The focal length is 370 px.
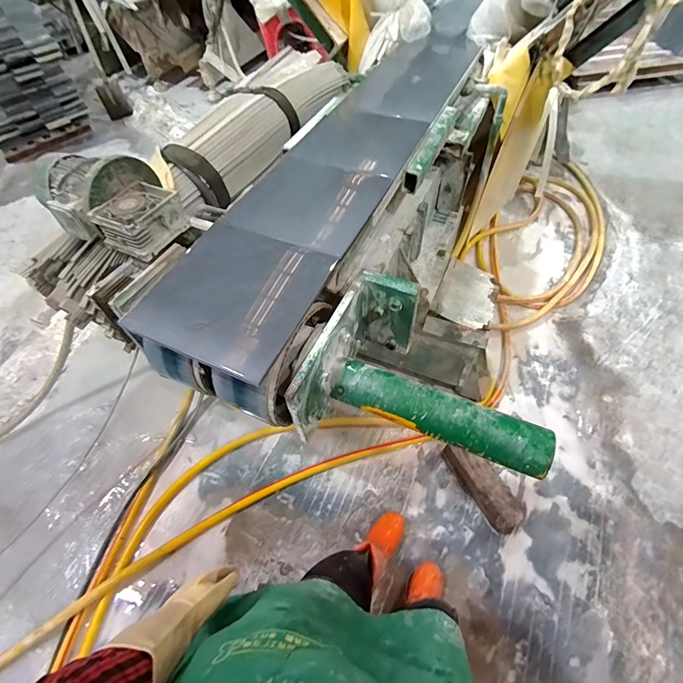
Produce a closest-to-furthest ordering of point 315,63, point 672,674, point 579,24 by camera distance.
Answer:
point 672,674 < point 579,24 < point 315,63

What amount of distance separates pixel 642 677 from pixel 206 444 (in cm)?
142.9

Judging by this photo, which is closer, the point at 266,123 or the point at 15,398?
the point at 266,123

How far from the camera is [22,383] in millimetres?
1402

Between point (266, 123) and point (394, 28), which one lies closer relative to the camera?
point (266, 123)

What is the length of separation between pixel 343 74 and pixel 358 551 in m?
1.55

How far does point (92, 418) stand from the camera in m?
1.38

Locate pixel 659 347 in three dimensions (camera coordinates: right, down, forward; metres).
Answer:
(1.307, 0.023, 1.526)

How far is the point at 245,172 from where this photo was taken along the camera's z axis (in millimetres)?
1222

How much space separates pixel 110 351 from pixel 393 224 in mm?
1235

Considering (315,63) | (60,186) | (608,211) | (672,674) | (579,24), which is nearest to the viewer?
(60,186)

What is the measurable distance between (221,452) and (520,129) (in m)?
1.60

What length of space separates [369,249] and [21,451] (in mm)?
1346

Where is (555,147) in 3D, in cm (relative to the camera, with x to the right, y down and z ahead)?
(106.6, -96.4, 184.8)

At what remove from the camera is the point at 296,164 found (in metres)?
0.94

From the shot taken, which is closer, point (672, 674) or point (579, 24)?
point (672, 674)

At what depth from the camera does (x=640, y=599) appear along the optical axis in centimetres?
107.7

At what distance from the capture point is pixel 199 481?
1253 millimetres

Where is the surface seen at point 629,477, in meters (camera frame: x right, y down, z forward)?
(0.981, 0.464, 1.265)

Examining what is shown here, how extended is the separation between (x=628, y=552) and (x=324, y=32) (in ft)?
6.98

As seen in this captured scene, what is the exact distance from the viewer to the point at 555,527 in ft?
3.89

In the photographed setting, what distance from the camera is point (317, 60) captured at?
4.549 feet

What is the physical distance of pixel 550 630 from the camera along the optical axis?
3.387 feet
